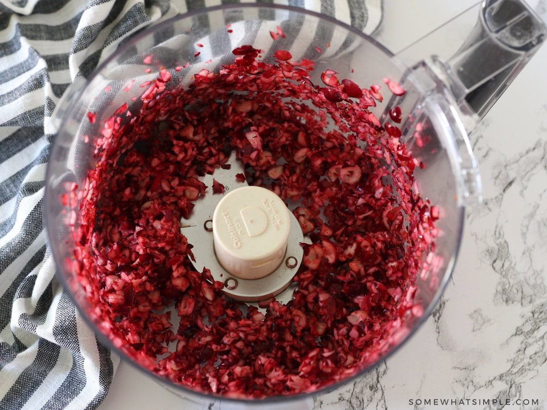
Operator: how wide would u say the bowl rim is
[cm] Format: JSON
Robot: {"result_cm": 19.2}
Operator: How far is the bowl rim from where the picture was taken? [cm] Format: JSON
Robot: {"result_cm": 38.2}
